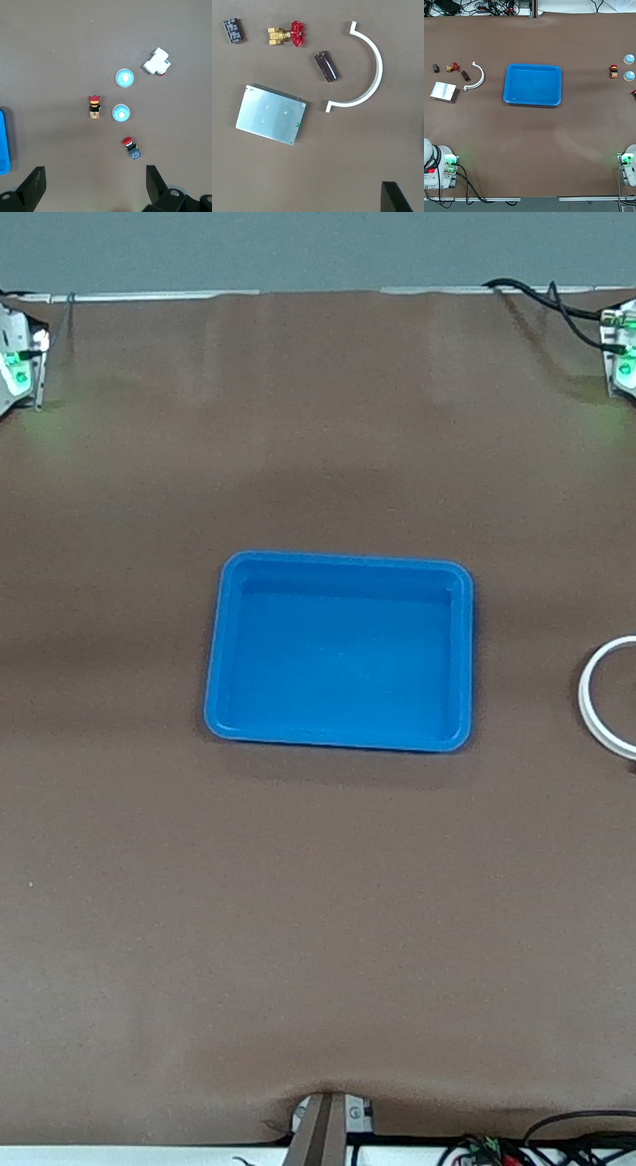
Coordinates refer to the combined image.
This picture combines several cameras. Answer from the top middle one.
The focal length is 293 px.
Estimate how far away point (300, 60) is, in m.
0.631
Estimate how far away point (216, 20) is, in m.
0.618
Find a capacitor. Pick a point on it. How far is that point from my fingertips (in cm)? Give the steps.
Where the fingertips would meet: at (294, 197), depth ≈ 16.4 cm
Capacitor: at (327, 66), depth ≈ 61.3 cm
Forward = object depth - fingertip depth = 61.3 - 16.4 = 44.9 cm
Right of the fingertips ≈ 4.1 cm
Down from the fingertips ≈ -10.6 cm
Distance = √(forward² + right² + down²) = √(44.9² + 4.1² + (-10.6)²) = 46.3 cm
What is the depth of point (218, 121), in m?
0.663
